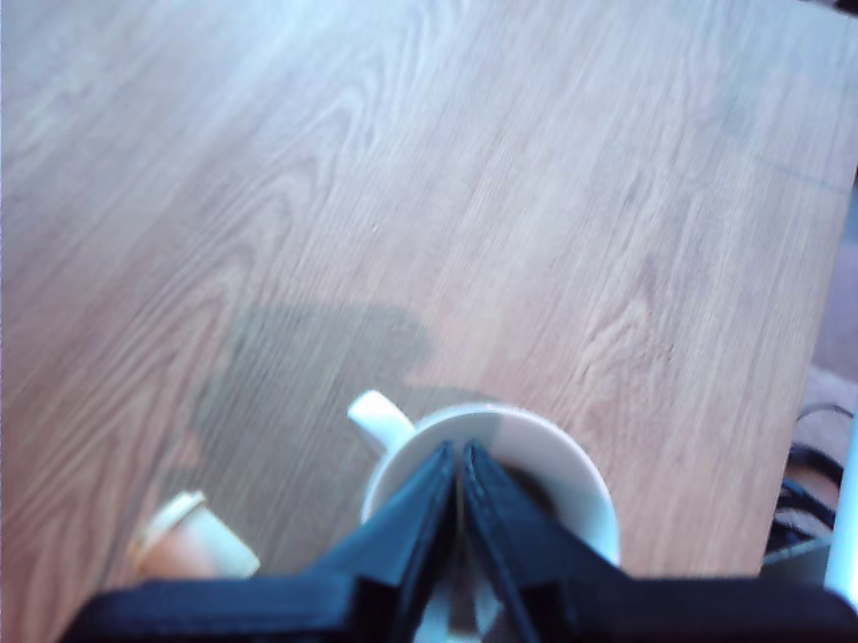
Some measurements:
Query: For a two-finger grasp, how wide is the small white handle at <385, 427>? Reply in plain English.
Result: The real-world width of the small white handle at <385, 427> is close to 0.6 in.
